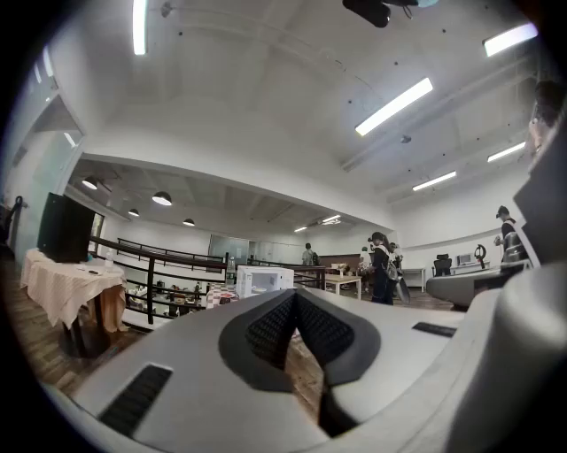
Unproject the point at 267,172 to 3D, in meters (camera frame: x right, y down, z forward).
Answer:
(-0.374, -0.822, 2.113)

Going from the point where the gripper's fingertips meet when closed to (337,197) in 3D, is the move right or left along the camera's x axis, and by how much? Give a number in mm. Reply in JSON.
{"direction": "right", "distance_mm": 1007}

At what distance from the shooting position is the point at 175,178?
3.049 metres

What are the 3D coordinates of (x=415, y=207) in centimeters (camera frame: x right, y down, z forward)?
(431.4, -52.3, 362.9)

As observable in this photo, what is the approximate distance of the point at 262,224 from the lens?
5.459 meters

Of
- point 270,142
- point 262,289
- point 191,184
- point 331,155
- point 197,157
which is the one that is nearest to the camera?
point 262,289

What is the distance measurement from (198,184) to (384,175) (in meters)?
5.391

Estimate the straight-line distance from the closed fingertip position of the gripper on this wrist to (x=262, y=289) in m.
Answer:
1.163

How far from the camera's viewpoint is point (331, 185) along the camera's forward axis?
280.0 cm

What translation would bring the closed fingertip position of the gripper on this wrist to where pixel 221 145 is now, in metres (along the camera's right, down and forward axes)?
(-1.082, -1.261, 1.674)

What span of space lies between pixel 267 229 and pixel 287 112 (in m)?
4.214

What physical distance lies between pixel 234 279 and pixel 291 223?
436.8 cm

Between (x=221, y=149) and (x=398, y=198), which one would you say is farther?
(x=398, y=198)

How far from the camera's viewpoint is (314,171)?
8.584 ft

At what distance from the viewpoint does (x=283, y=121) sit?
216.2 centimetres

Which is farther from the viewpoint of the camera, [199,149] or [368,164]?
[368,164]

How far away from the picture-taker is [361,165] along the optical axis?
2970mm

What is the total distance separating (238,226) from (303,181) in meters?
3.754

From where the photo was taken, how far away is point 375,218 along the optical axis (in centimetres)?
347.8

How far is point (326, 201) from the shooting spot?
2636mm

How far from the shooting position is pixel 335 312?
2.64 inches

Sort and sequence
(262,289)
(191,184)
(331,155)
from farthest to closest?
(191,184) → (331,155) → (262,289)

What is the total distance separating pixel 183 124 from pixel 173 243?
437.5 cm

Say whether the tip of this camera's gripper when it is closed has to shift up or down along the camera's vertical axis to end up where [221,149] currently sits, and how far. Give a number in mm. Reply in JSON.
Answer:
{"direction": "up", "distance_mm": 1178}

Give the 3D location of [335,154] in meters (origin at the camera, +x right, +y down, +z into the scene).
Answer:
(1.025, -1.572, 2.797)

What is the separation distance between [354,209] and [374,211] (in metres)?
0.985
